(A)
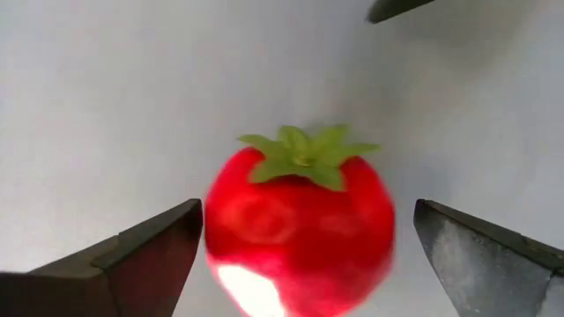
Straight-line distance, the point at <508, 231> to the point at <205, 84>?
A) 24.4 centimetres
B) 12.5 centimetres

B

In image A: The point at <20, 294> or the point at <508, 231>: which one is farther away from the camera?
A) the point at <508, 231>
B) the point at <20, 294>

A

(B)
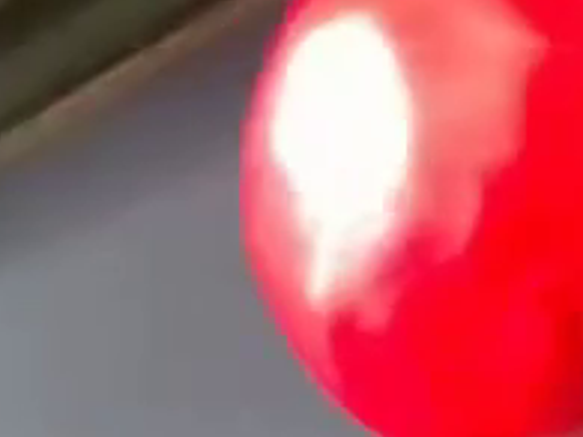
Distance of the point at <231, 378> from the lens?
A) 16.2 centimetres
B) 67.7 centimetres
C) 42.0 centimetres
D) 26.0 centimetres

A

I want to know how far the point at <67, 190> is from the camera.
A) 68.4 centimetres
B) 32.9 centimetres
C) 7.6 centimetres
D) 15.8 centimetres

D

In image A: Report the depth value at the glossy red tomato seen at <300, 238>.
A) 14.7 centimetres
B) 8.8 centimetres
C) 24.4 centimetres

B

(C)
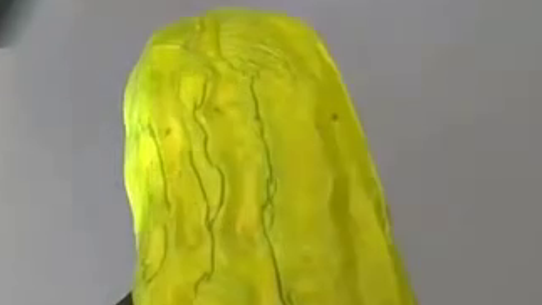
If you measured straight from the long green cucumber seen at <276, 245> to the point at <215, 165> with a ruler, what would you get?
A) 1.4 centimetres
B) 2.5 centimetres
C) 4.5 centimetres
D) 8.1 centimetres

A

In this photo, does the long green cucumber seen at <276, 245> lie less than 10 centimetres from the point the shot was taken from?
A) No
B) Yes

B

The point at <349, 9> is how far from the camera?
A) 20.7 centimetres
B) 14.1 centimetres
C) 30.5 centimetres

C

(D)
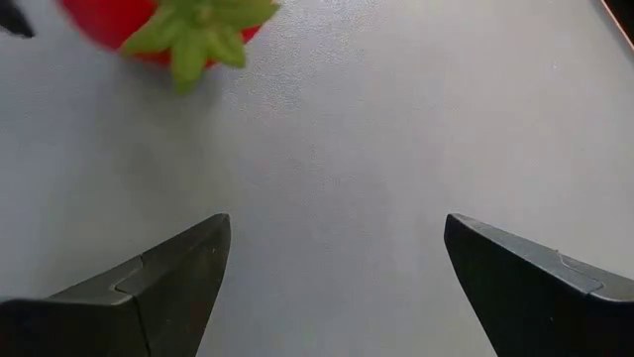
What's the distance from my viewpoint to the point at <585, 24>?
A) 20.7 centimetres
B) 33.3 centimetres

A

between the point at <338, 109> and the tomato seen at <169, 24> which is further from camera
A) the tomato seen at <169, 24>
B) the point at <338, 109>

B

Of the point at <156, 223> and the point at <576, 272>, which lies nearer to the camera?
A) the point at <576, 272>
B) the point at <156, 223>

A

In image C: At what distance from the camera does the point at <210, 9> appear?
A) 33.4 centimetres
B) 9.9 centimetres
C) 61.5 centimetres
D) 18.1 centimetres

A

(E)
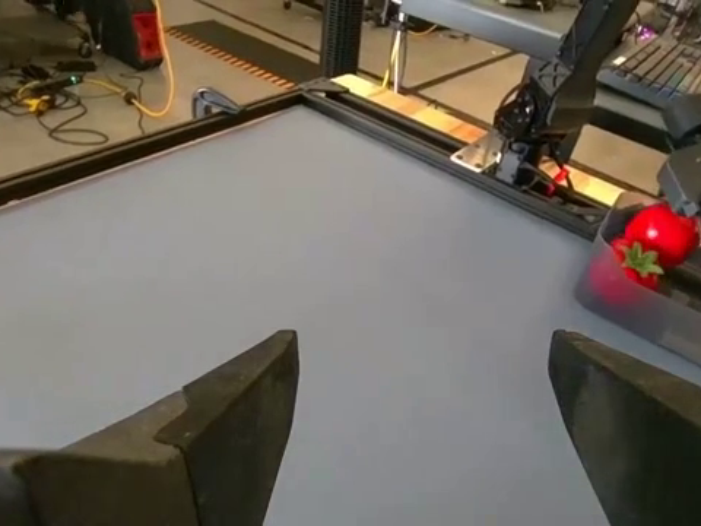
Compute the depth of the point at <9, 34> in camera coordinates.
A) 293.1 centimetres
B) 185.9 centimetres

A

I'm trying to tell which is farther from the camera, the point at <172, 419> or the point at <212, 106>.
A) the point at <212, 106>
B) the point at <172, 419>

A

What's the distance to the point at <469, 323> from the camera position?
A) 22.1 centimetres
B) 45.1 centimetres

B

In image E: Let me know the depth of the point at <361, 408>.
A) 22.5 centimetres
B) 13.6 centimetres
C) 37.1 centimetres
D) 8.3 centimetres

C

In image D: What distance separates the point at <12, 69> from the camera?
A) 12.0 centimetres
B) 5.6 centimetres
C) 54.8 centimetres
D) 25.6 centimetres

A

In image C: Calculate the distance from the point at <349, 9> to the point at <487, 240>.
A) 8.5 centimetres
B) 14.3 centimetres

B

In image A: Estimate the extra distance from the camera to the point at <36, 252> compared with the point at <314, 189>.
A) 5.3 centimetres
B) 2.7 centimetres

A

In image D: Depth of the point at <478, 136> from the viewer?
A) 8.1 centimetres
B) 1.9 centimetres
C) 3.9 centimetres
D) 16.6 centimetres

D

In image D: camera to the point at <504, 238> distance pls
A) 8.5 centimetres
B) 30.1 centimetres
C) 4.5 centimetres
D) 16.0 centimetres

A

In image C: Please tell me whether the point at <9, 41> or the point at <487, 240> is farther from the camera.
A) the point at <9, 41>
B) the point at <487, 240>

A

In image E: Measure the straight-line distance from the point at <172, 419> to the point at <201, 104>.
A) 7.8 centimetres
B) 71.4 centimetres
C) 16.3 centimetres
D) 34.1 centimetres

B

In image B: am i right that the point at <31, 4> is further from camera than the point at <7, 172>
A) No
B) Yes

A

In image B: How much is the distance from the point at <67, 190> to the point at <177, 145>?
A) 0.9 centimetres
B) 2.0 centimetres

B

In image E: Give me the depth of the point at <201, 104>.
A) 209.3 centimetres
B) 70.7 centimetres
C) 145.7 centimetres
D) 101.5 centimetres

B

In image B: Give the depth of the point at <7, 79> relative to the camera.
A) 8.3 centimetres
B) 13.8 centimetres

B

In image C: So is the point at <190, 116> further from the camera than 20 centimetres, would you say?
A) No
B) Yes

A

